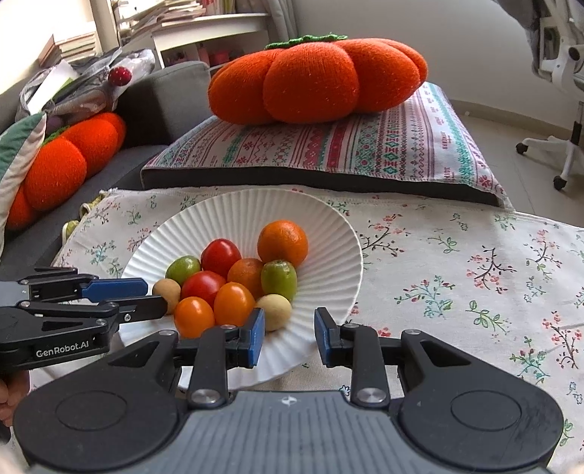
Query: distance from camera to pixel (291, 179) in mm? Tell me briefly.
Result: Around 349 mm.
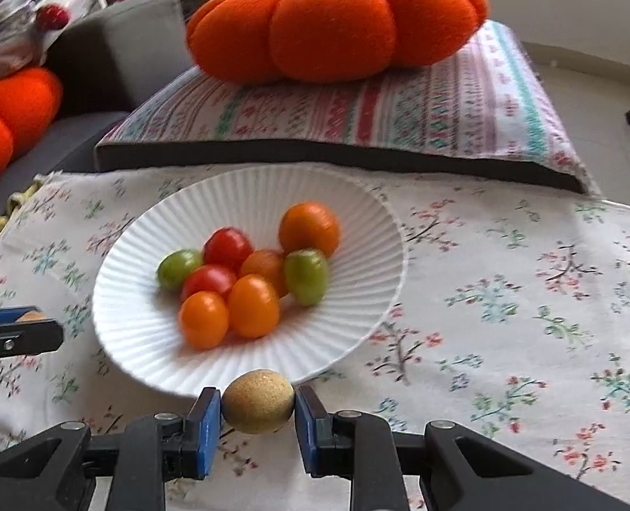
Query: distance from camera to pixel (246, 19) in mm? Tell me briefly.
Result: Around 382 mm.
